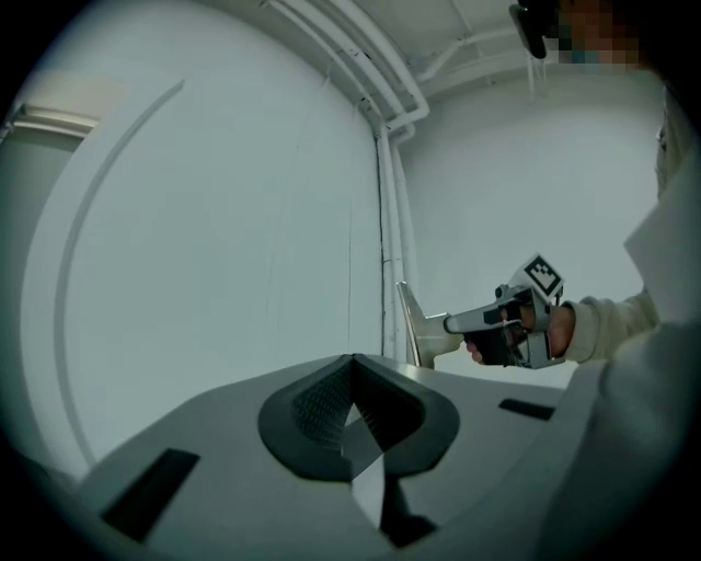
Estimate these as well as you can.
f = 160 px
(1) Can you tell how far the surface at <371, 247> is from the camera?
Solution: Around 31.3in
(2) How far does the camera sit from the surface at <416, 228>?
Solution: Around 43.3in
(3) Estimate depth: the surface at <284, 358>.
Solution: Around 15.5in
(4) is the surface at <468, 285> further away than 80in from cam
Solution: No
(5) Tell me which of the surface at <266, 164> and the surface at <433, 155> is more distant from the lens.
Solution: The surface at <433, 155>
